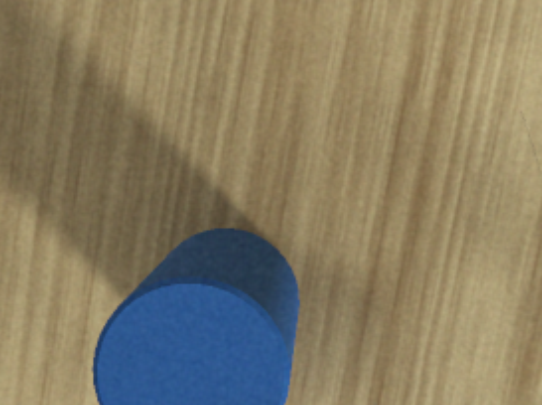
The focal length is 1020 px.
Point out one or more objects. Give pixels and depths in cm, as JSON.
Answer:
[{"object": "cylinder", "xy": [201, 352], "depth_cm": 16.0}]

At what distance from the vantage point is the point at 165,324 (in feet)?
0.525

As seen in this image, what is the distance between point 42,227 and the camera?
21.9cm

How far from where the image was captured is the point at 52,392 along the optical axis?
0.223m

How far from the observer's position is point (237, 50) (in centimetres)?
21.3

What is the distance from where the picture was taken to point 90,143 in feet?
0.712
